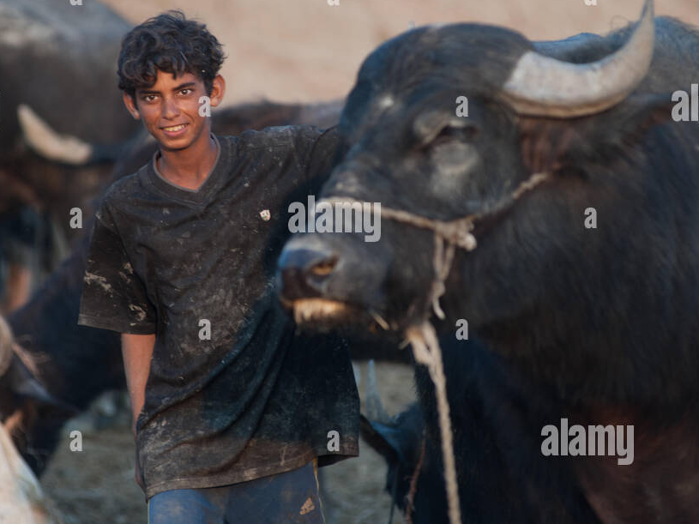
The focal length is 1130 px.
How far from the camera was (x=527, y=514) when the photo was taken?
3120 millimetres

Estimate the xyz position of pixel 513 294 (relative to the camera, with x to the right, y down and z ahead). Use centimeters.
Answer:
(38, 8, 265)

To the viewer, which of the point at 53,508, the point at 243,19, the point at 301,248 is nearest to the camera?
the point at 301,248

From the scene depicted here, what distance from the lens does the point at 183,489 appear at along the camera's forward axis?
3.03 metres

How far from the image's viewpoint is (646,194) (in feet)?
8.92

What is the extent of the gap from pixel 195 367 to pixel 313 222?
0.80 meters

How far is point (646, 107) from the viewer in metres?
2.60

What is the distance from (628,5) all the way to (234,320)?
22.2 metres

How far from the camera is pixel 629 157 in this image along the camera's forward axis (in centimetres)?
271

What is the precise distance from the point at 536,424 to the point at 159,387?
103cm

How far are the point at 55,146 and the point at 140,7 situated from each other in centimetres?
1106

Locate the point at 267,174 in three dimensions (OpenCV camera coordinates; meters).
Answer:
(-0.24, -0.25, 3.22)

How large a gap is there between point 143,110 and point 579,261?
1238 mm

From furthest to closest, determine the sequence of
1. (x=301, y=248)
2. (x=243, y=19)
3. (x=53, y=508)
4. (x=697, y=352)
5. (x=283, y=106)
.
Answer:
(x=243, y=19) → (x=283, y=106) → (x=53, y=508) → (x=697, y=352) → (x=301, y=248)

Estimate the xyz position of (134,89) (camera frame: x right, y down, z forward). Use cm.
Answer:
(-58, -47, 306)

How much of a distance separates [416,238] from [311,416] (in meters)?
0.85

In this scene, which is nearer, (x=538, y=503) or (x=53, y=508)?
(x=538, y=503)

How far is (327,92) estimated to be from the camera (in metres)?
16.2

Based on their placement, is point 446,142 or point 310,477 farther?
point 310,477

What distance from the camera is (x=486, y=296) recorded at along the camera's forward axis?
2.64 meters

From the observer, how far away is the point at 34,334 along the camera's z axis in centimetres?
566

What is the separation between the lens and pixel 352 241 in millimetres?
2416
